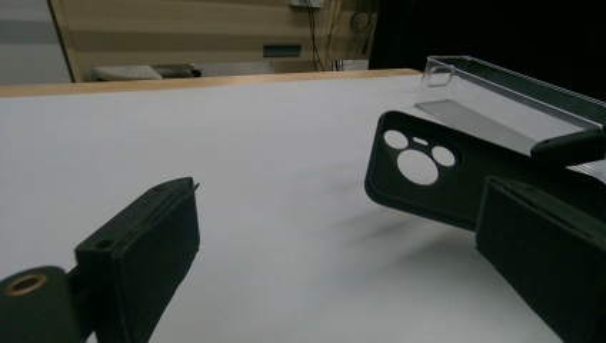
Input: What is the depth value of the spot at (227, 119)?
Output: 361 millimeters.
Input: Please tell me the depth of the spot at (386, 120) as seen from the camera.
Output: Roughly 224 millimeters from the viewpoint.
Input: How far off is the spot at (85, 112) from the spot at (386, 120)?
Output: My estimate is 315 millimeters.
